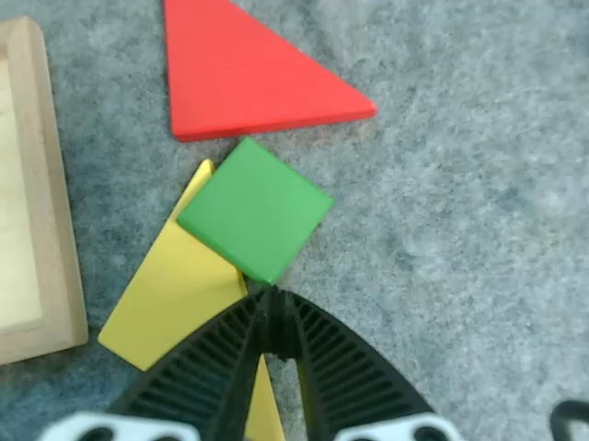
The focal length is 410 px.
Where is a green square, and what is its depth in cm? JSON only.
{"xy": [256, 211], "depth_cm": 12.8}
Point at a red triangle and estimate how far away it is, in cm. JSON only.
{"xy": [240, 80], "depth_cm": 14.1}
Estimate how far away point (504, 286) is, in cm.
12.9
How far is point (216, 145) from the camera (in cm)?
14.6
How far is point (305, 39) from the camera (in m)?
0.149
